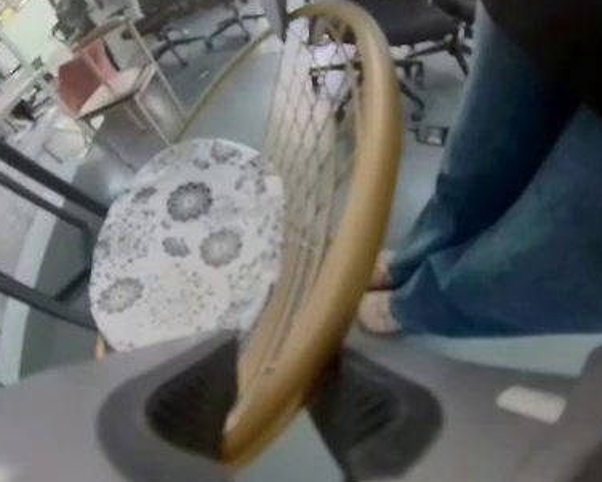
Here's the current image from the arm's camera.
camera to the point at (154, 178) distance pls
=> It's about 41.8 cm away.
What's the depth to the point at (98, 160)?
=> That's 118.8 cm.
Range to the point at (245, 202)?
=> Close to 38.2 cm.
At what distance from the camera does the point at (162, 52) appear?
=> That's 146.7 cm.
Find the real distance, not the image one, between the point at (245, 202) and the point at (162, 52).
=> Approximately 217.8 cm.
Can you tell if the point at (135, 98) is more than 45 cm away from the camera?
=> yes
